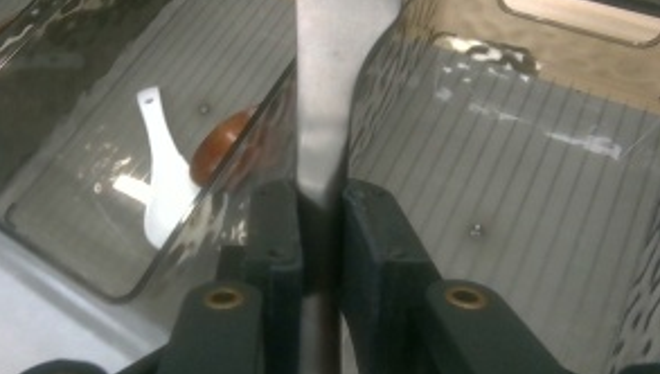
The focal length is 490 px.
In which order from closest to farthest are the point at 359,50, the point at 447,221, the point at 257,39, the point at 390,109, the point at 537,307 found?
the point at 359,50
the point at 537,307
the point at 447,221
the point at 390,109
the point at 257,39

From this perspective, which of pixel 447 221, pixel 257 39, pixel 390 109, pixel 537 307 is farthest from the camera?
pixel 257 39

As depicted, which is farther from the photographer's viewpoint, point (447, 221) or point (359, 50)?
point (447, 221)

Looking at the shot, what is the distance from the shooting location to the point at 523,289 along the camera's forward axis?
10.19 inches

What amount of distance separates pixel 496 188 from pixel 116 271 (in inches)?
8.68

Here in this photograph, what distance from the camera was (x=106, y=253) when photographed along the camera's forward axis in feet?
0.898

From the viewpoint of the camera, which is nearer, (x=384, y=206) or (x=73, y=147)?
(x=384, y=206)

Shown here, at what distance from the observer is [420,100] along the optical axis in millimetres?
312

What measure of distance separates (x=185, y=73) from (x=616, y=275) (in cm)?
28.2

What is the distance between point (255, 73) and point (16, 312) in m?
0.208

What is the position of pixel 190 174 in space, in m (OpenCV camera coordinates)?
(-0.082, -0.007, 0.279)

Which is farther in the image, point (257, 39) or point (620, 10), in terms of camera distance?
point (257, 39)

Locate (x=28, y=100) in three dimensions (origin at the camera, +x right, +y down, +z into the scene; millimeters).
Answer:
(-185, -53, 280)

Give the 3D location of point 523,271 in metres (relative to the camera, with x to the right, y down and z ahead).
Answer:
(0.098, 0.043, 0.263)

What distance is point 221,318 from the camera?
0.061m

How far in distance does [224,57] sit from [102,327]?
19.4cm

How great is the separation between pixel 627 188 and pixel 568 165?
0.030 m

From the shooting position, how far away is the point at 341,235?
8.8cm

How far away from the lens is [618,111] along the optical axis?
30.5cm

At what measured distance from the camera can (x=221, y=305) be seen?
6.5 cm

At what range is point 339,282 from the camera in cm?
8.9

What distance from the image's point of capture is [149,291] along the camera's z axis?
0.635 feet

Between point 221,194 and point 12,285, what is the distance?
0.515 ft
